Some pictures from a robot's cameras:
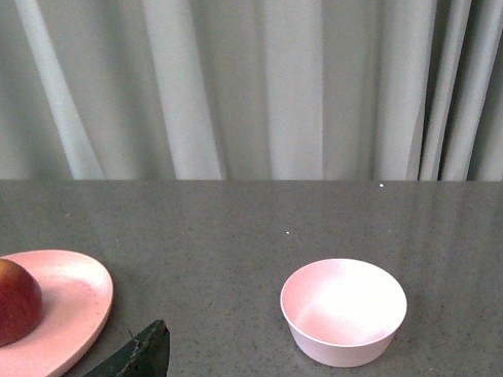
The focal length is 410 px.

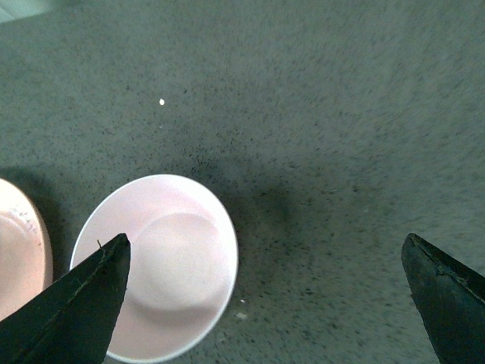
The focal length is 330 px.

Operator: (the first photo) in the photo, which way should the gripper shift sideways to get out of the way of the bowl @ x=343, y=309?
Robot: Left
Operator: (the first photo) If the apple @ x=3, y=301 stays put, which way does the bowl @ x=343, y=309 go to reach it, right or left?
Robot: Left
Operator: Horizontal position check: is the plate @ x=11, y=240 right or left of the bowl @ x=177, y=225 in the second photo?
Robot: Left
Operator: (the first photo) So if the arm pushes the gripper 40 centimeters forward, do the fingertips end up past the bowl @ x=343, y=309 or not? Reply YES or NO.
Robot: YES
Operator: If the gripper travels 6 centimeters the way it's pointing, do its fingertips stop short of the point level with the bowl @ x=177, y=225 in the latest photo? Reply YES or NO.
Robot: YES
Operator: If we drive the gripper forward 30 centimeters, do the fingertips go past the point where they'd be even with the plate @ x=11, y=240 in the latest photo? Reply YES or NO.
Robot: YES
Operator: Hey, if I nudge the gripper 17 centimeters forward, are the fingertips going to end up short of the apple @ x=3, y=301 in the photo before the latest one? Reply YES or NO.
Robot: YES
